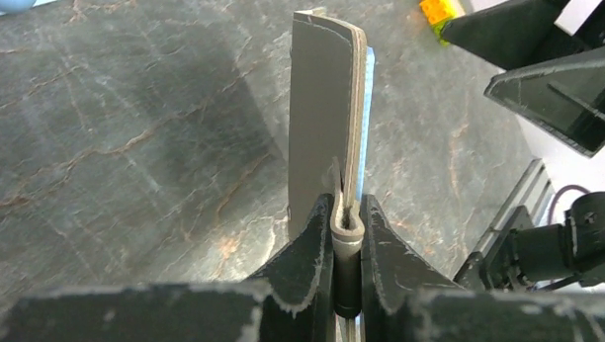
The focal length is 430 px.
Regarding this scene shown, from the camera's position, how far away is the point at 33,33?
0.650 ft

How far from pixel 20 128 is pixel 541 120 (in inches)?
10.21

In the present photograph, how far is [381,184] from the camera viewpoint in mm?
353

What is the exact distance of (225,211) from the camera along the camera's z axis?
0.242 metres

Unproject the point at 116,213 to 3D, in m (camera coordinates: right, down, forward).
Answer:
(-0.082, 0.019, 0.203)

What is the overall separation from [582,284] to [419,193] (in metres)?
0.220

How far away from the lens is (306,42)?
0.131m

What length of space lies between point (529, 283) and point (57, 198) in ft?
1.566

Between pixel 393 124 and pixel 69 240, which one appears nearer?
pixel 69 240

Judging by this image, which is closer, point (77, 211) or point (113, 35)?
point (77, 211)

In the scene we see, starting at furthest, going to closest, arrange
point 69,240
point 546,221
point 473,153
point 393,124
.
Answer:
1. point 546,221
2. point 473,153
3. point 393,124
4. point 69,240

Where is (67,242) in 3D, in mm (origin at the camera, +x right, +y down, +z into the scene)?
(-94, 29, 187)

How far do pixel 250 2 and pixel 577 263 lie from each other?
0.410 m

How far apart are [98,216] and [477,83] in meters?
0.546

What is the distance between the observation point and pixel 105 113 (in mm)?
211

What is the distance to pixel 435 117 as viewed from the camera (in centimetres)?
46.1

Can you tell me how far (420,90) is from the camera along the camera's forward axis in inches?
17.75

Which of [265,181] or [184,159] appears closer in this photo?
[184,159]

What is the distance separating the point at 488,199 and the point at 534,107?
299 mm

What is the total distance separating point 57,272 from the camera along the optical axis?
18.2 cm

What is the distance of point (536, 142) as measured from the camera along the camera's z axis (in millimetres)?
717

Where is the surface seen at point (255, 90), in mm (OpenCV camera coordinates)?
(-30, -53, 281)

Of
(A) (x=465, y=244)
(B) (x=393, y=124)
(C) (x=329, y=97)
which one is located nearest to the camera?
(C) (x=329, y=97)
